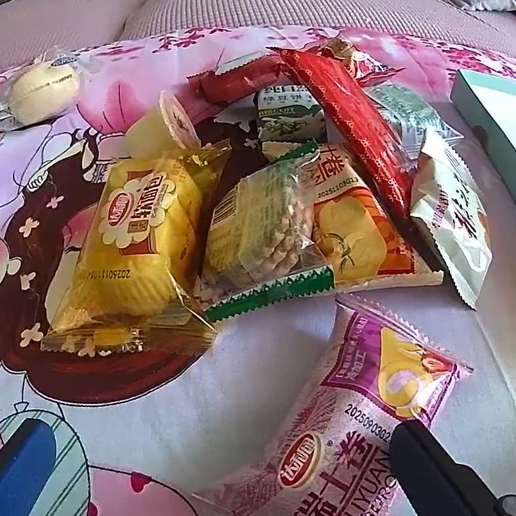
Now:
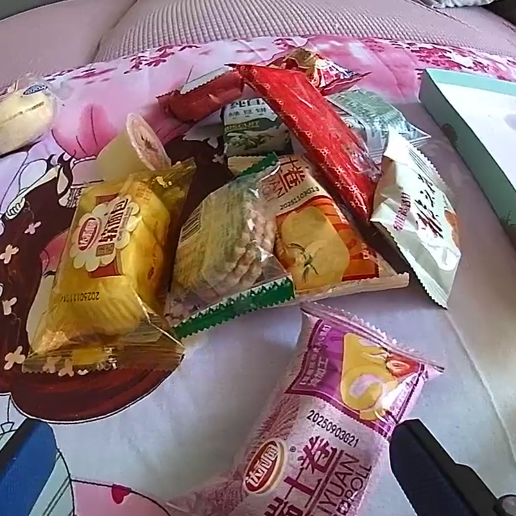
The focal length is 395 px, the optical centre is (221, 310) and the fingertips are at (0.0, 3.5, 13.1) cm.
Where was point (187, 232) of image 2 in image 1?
[220, 214]
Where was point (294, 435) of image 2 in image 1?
[332, 429]
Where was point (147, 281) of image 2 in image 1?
[179, 261]
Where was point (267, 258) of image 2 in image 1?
[308, 245]
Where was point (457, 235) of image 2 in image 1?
[488, 238]
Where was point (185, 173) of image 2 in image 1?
[220, 154]
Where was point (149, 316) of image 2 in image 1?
[181, 297]
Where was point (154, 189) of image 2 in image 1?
[189, 168]
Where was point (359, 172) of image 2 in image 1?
[397, 167]
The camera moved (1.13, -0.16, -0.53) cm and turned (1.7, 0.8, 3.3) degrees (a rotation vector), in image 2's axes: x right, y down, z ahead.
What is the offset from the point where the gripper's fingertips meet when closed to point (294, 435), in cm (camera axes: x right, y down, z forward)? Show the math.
Match in image 1: (332, 429)
Lens distortion: too large to triangulate
Estimated depth ≈ 11.7 cm
Right of the camera ≈ 2.3 cm
Down from the camera ≈ 3.9 cm
Offset = (right, down, depth) - fingertips = (2.3, 3.9, 11.7) - (0.0, 3.5, 13.1) = (2.3, 0.4, -1.4) cm
Between the fingers? maybe
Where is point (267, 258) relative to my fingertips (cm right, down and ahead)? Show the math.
Match in image 1: (308, 245)
Lens distortion: too large to triangulate
Estimated depth ≈ 14.9 cm
Right of the camera = (x - centre x) × depth / focal length = (267 - 221) × 14.9 / 395 = 1.7 cm
Down from the camera = (y - centre y) × depth / focal length = (258 - 310) × 14.9 / 395 = -2.0 cm
Offset = (right, down, depth) - fingertips = (1.7, -2.0, 14.9) - (0.0, 3.5, 13.1) = (1.7, -5.5, 1.8) cm
Between the fingers? no
